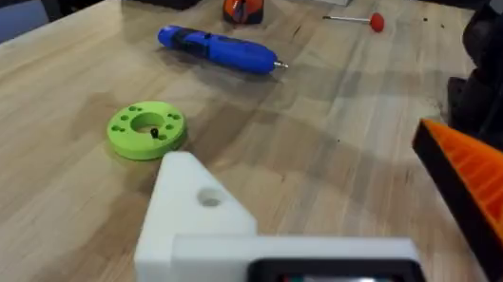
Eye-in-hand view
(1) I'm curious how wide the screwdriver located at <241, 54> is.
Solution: 4.3 centimeters
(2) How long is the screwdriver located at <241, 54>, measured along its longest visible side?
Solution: 22.3 centimeters
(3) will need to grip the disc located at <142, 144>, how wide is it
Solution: 8.7 centimeters
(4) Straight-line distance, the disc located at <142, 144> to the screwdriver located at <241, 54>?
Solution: 21.6 centimeters
